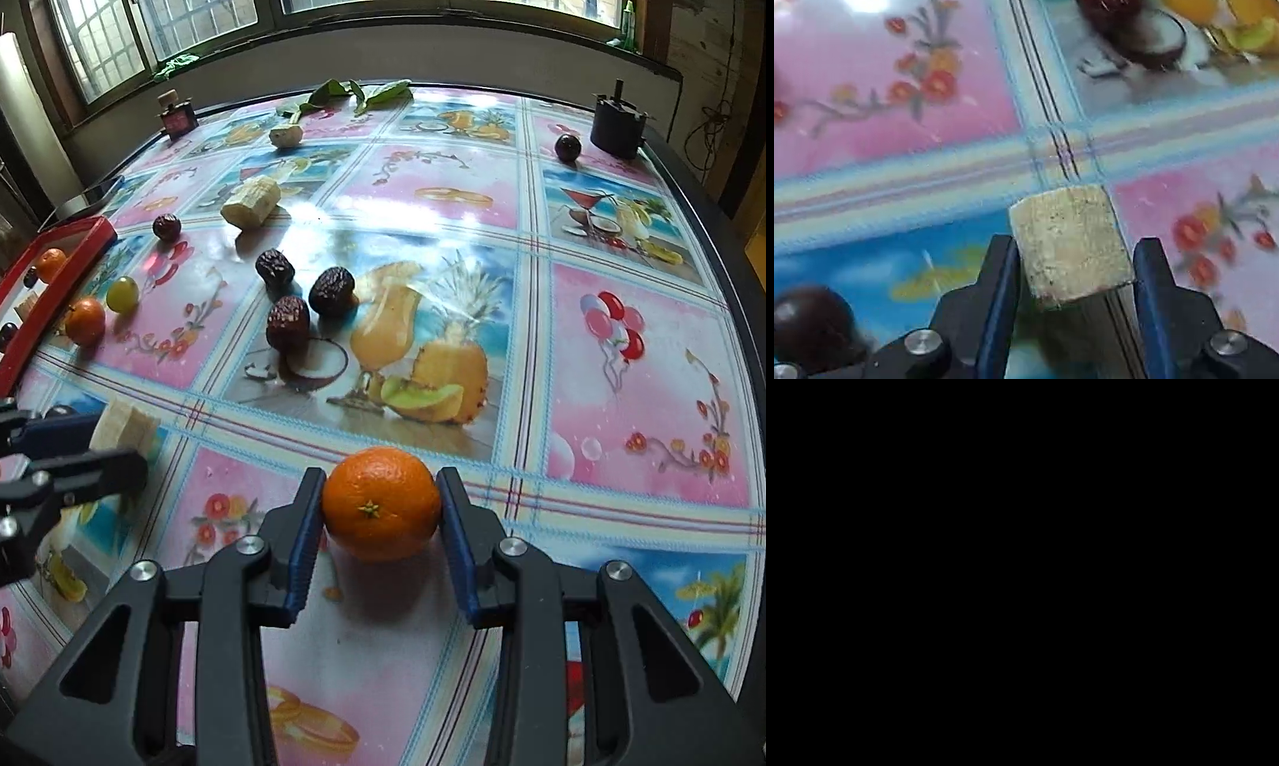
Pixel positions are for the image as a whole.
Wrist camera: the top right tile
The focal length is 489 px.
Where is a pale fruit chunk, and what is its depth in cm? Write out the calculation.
Position in the image: (1070, 247)
Edges: (1053, 190), (1087, 297)
Size in the image = sqrt((1087 - 1053)**2 + (297 - 190)**2) = 112 px
Real size ~ 2.6 cm
Distance = focal length * real size / size in the image = 489 * 2.6 / 112 = 11.4 cm
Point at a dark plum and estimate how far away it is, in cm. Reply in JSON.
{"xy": [806, 326], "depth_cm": 9.4}
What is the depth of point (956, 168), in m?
0.143
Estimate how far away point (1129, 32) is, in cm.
18.2
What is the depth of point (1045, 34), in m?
0.173
